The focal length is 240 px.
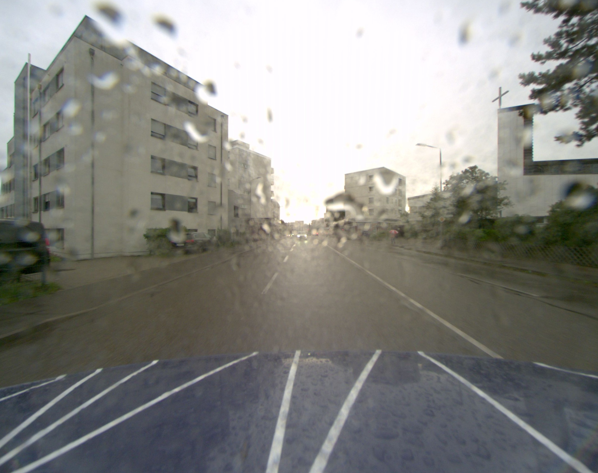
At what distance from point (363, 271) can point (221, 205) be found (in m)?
19.4

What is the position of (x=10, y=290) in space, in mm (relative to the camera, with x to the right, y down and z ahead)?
(-6989, 1302, 5793)

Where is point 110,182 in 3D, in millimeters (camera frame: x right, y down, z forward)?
(-13393, -3829, 16841)

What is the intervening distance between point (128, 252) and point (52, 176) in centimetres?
890

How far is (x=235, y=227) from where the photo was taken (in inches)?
1100

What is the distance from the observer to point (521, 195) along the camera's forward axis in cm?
3069

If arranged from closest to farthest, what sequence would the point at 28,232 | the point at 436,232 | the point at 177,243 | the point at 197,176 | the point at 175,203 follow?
1. the point at 28,232
2. the point at 177,243
3. the point at 175,203
4. the point at 197,176
5. the point at 436,232

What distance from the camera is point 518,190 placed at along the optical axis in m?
30.9

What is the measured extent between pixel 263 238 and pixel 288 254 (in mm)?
25999

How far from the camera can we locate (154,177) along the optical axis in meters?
19.0

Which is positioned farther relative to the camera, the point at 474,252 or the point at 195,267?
the point at 474,252

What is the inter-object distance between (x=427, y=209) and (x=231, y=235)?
3246 cm

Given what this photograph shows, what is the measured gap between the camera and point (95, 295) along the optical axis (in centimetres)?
641

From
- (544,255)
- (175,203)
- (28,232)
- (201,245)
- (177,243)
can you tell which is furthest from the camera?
(175,203)

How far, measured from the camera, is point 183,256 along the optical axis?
15.7 metres

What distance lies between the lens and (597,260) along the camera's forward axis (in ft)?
29.6

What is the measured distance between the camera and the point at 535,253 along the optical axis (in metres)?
11.5

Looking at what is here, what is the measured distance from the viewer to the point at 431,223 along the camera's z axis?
120ft

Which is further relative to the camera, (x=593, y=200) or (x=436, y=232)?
(x=436, y=232)

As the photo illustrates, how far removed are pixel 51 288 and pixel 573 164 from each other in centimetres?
4509

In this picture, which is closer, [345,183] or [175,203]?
[175,203]

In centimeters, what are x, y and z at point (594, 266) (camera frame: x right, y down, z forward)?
(1130, 115, 913)

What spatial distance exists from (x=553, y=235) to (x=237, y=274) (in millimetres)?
14060
